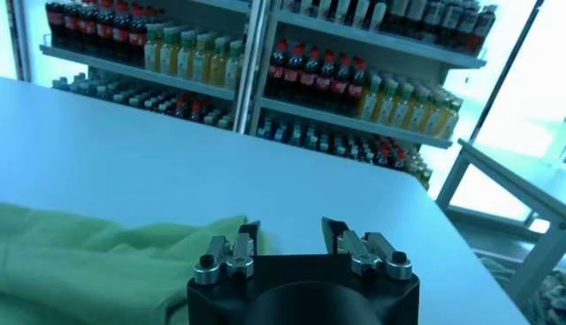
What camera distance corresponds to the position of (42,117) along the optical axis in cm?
50.7

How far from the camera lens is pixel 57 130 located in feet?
1.567

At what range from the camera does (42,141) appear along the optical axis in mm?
438

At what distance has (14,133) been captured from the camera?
44.7cm

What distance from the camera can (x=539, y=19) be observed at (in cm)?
174.2

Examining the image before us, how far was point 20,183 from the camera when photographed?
0.350 m

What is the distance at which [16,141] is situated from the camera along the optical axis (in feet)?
1.404

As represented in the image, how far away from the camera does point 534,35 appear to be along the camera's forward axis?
1.788m

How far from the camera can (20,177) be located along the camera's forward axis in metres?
0.359
